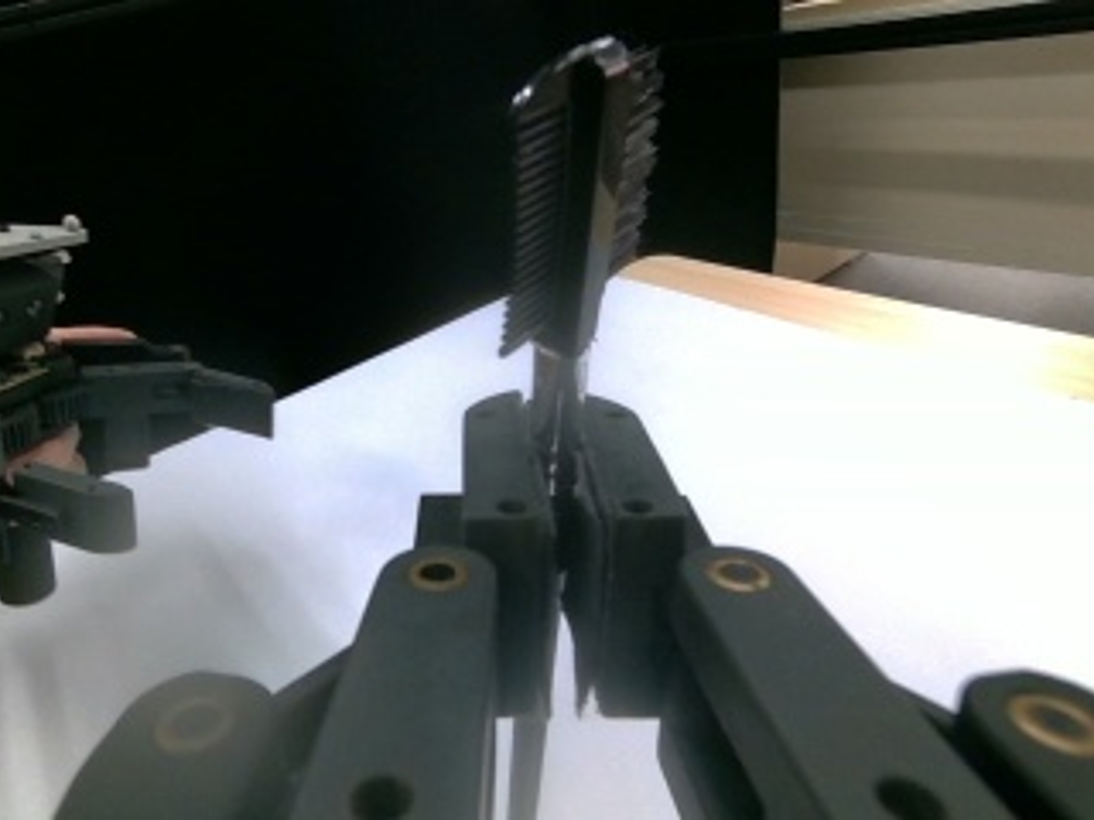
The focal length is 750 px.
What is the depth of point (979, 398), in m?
0.36
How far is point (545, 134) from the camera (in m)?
0.08
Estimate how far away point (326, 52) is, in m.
1.10
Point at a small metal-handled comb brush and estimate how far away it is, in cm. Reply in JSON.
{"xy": [586, 111], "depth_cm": 7.6}
